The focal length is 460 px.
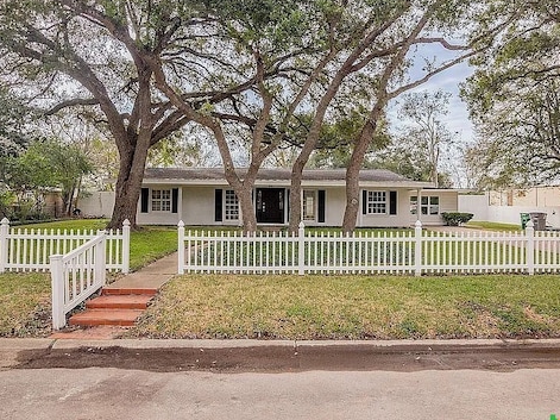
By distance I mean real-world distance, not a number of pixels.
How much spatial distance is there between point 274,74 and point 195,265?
7.54 m

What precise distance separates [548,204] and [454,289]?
109ft

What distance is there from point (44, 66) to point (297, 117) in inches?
313

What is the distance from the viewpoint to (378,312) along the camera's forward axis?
21.5 feet

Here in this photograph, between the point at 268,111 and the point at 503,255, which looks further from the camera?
the point at 268,111

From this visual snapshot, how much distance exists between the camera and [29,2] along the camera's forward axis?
958 cm

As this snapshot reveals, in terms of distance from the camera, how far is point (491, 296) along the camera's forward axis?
23.5 ft

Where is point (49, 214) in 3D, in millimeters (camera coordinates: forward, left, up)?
(26308, 13367, -268)

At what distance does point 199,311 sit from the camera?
6.54 m

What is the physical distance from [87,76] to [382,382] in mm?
13866

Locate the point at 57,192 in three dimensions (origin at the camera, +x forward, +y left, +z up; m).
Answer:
(26.90, 13.19, 1.06)

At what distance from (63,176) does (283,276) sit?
18.7 m

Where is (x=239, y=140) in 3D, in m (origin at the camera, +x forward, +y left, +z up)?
(18.95, 1.69, 2.88)

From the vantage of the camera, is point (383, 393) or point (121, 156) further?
point (121, 156)

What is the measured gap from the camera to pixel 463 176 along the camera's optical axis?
4574 cm

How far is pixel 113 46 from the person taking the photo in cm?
1509

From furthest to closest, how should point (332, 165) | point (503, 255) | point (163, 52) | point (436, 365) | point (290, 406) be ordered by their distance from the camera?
point (332, 165)
point (163, 52)
point (503, 255)
point (436, 365)
point (290, 406)

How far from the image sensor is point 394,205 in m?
21.9

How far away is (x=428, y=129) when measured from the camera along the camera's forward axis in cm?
3842

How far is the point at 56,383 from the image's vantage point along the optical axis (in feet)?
14.3

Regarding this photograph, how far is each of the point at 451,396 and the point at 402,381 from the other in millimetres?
521

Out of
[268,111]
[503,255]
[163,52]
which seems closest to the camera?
[503,255]
